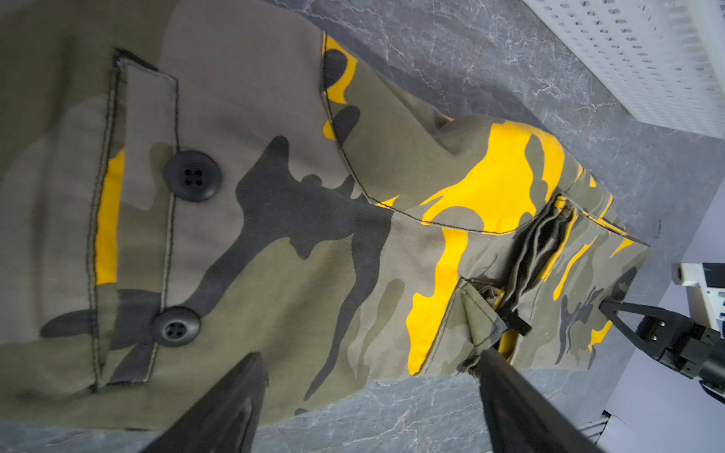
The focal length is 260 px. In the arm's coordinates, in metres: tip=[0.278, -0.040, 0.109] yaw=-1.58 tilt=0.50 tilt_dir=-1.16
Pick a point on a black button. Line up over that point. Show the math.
Black button: pixel (192, 175)
Spot straight below the gripper: (315, 289)
Gap right in the image: about -0.050 m
Gap up in the image: about 0.065 m
Image right, in the arm's axes = (cos(yaw), sin(yaw)) = (cos(-1.58), sin(-1.58)) = (-0.009, -1.000)
Image up, in the arm's axes = (-sin(yaw), cos(yaw)) = (1.000, -0.009)
Move = gap right * image right + gap up * image up = -0.050 * (-0.009, -1.000) + 0.065 * (1.000, -0.009) = (0.065, 0.049) m
Target = tip + move = (0.278, -0.040) + (0.065, 0.049) = (0.343, 0.009) m
Length of the move = sqrt(0.065^2 + 0.049^2) = 0.081 m
Lined up to begin with (within 0.02 m)? 0.081 >= 0.02, so no
